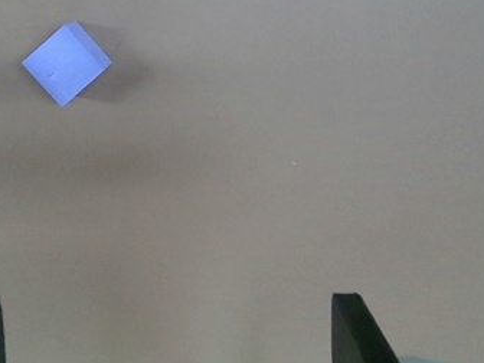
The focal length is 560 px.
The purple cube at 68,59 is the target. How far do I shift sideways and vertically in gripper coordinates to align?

You'd move 12.2 cm left and 5.5 cm up.

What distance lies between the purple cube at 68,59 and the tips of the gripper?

42.7 cm away.

